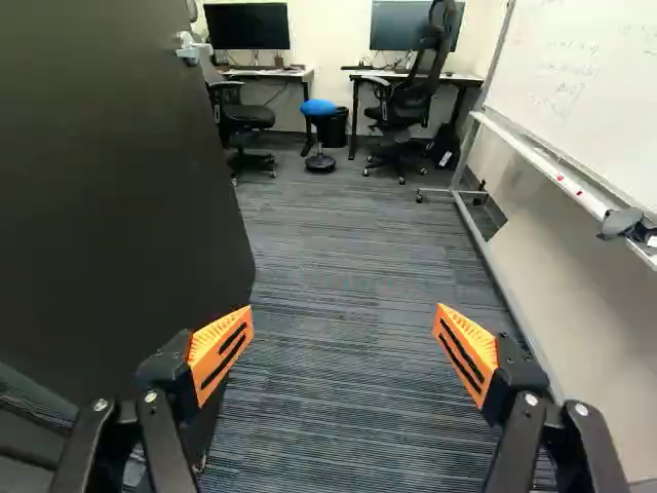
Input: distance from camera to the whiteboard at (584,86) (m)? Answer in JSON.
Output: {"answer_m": 0.826}
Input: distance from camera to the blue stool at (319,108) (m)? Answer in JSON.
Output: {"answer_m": 2.095}
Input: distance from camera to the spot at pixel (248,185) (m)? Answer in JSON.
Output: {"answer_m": 2.246}
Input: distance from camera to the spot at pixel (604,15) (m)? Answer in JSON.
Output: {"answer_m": 0.740}
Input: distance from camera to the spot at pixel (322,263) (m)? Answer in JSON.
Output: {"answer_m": 1.499}
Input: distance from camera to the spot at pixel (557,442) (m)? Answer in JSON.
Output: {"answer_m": 0.099}
